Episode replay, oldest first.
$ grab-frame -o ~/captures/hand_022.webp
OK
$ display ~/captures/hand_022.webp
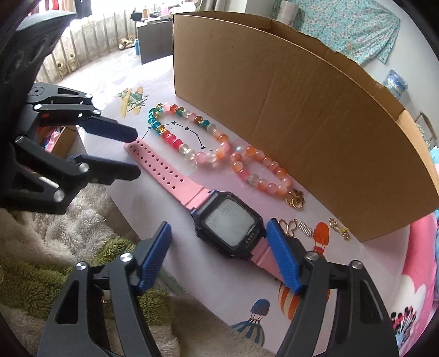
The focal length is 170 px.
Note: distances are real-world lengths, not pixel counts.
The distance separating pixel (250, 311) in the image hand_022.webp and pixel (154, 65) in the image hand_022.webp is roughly 382 millimeters.
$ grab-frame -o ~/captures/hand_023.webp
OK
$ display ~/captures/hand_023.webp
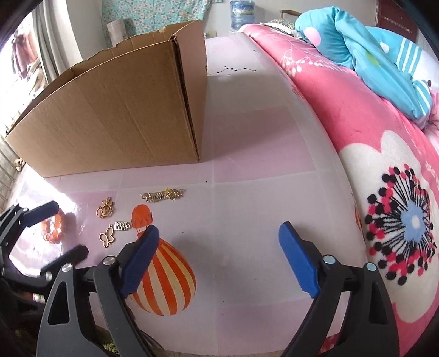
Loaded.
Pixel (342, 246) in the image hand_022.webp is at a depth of 131 millimeters.
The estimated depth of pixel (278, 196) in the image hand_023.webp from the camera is 134 millimeters.
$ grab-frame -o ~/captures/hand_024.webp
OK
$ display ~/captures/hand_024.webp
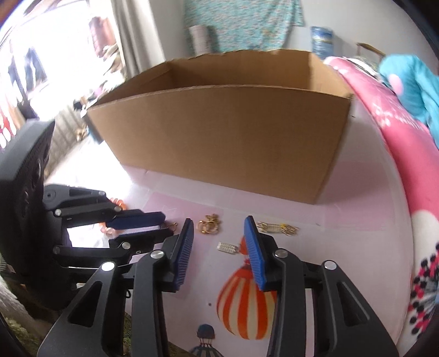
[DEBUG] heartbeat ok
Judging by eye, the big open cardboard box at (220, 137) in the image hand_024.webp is 126 millimeters from the camera.
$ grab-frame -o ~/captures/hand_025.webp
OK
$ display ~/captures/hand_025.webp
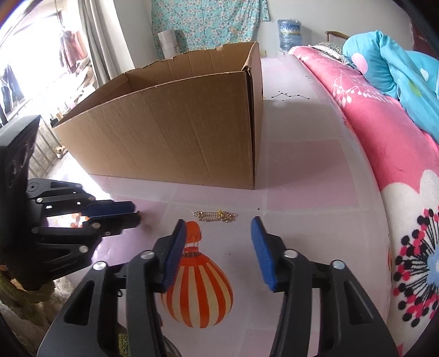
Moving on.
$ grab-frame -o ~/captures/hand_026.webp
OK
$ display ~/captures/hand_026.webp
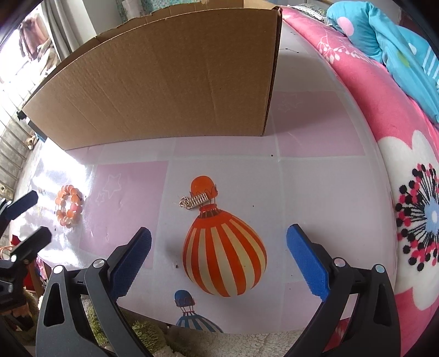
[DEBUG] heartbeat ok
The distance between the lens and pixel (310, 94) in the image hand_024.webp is 73 millimeters.
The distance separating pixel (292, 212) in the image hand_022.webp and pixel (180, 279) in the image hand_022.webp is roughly 113 millimeters.
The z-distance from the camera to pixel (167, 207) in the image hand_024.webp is 179 millimeters.
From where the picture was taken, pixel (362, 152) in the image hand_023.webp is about 135 millimeters away.
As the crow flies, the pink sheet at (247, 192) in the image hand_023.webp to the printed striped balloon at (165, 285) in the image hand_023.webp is 99 millimeters.
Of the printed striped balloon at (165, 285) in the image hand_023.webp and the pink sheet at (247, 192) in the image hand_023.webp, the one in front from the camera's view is the printed striped balloon.
